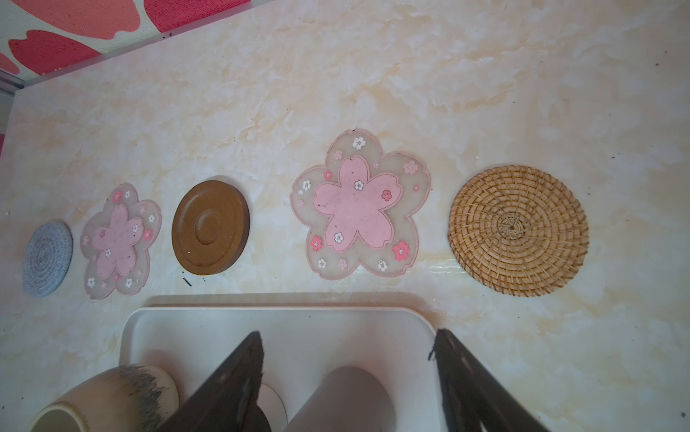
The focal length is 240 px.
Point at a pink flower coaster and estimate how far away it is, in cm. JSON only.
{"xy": [358, 197], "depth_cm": 26.1}
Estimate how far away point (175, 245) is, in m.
0.304
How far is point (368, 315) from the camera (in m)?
0.235
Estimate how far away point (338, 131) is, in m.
0.282
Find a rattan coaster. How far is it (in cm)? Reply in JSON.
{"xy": [518, 230], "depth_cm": 21.3}
